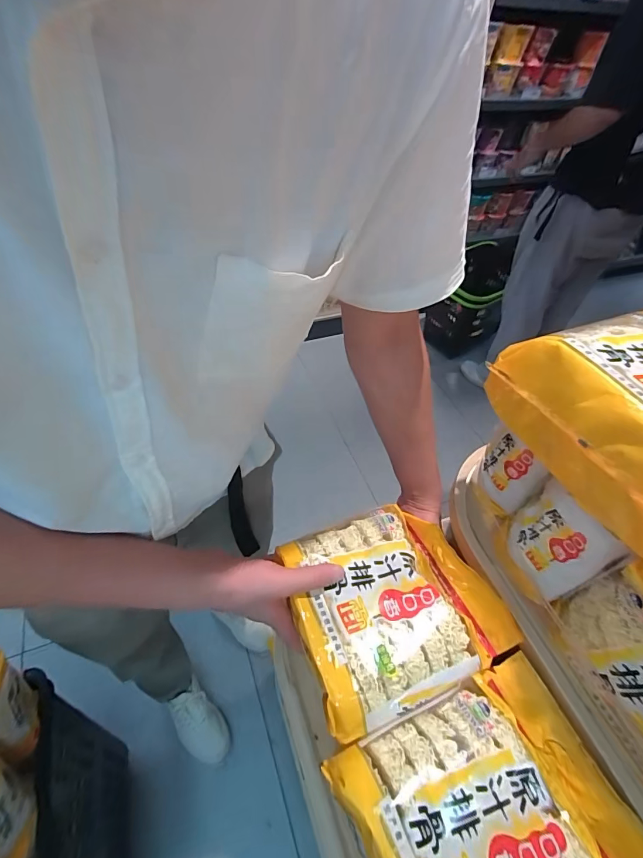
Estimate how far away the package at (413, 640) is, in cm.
43.0
